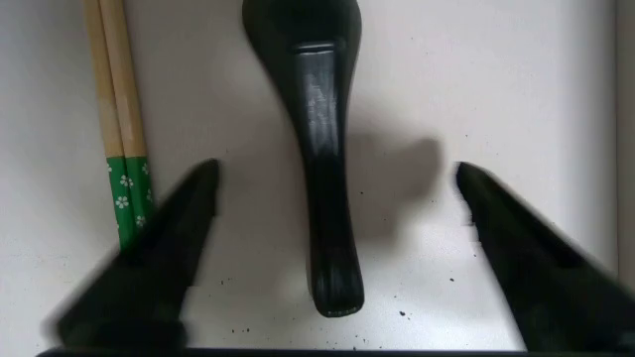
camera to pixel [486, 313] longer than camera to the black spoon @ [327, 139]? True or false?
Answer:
true
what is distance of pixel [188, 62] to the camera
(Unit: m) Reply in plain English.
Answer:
The range from the camera to pixel [188, 62] is 0.142 m.
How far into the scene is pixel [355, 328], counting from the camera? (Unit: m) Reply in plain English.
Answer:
Pixel [355, 328] appears at a camera distance of 0.155 m.
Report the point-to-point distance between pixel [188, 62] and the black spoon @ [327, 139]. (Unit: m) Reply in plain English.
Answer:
The straight-line distance between pixel [188, 62] and the black spoon @ [327, 139] is 0.071 m.
